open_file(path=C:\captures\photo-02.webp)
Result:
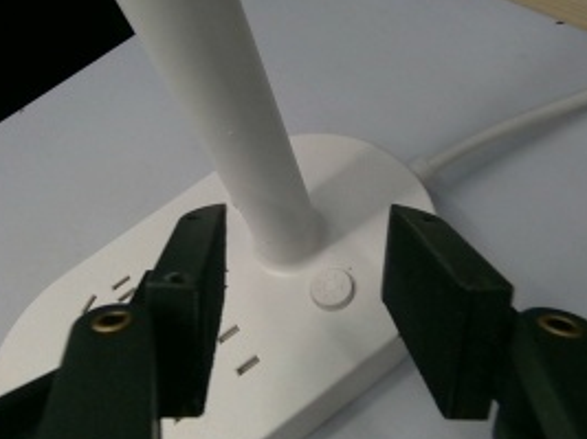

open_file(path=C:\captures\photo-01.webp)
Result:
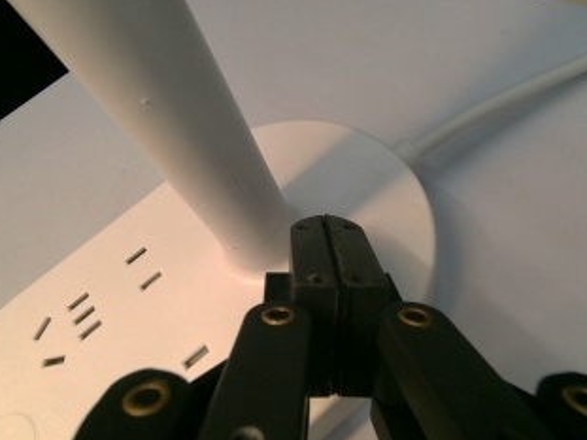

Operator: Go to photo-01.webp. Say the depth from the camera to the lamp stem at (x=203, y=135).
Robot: 7.9 cm
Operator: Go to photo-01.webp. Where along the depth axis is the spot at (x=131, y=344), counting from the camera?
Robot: 12.3 cm
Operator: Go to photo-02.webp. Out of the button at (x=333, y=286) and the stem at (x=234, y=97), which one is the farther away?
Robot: the button
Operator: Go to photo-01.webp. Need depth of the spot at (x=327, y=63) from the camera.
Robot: 21.5 cm
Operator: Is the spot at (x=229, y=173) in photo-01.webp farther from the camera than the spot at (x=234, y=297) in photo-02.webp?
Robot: no
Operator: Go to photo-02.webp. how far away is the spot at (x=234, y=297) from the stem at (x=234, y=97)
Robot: 8.3 cm
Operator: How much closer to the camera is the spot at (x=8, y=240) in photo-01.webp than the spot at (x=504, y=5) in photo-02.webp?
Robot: 5.5 cm
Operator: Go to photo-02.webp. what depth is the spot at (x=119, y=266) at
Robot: 18.5 cm
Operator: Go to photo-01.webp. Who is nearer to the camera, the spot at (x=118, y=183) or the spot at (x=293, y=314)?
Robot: the spot at (x=293, y=314)
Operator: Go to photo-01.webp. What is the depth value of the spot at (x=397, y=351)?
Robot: 6.3 cm
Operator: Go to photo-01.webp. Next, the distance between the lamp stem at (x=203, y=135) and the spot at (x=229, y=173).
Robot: 1.3 cm
